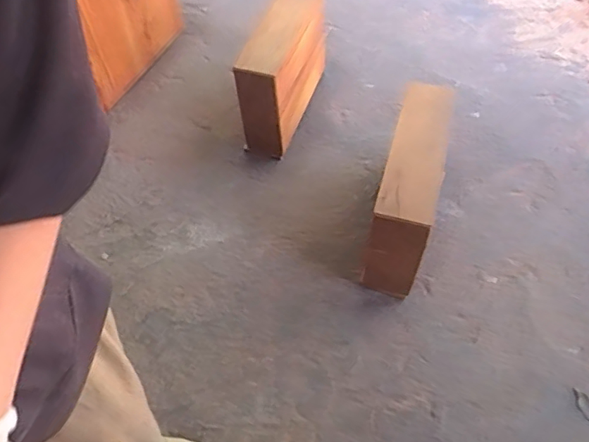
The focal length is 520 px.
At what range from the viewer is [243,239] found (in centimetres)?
142.0

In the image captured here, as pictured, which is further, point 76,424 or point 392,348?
point 392,348

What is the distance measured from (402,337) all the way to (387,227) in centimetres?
32.5

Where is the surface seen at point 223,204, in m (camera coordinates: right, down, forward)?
(-0.201, -0.047, 1.475)

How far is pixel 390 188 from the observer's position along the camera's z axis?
1.08 metres

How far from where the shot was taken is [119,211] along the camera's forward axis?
58.88 inches

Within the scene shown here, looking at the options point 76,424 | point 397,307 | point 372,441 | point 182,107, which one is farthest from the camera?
point 182,107

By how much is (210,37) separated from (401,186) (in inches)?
45.59

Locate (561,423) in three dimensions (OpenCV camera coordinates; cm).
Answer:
(58.8, 44.7, 114.8)

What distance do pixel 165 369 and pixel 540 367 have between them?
875 millimetres

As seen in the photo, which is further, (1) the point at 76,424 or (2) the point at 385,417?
(2) the point at 385,417

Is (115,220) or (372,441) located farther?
(115,220)

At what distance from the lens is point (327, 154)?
5.205ft

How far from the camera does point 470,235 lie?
1.44 meters

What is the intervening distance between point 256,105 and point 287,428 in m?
0.83

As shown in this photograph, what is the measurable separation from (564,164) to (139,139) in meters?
1.33

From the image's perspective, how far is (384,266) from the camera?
3.964 ft

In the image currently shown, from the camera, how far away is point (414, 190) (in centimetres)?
109.4

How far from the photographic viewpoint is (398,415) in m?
1.16

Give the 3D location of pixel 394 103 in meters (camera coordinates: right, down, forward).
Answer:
(0.326, -0.383, 1.700)

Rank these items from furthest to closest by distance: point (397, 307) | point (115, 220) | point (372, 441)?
point (115, 220), point (397, 307), point (372, 441)

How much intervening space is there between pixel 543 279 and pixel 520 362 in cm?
26.4

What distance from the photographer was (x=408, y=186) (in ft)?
3.60
